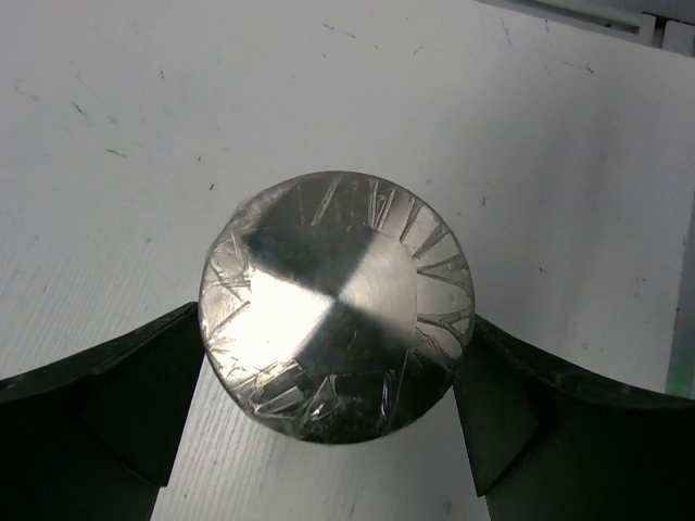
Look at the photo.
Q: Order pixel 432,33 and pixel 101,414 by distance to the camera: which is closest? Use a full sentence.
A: Of pixel 101,414 and pixel 432,33, the one nearer the lens is pixel 101,414.
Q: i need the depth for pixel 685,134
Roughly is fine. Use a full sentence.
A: In camera coordinates, pixel 685,134 has a depth of 28 cm.
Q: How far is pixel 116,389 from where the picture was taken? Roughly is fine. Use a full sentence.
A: Pixel 116,389 sits 9 cm from the camera.
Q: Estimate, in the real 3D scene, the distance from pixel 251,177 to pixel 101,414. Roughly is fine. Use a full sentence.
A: A string stretched from pixel 251,177 to pixel 101,414 would measure 21 cm.
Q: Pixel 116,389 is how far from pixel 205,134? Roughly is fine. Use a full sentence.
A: The actual distance between pixel 205,134 and pixel 116,389 is close to 23 cm.
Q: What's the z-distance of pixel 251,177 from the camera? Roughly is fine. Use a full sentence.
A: The depth at pixel 251,177 is 28 cm.
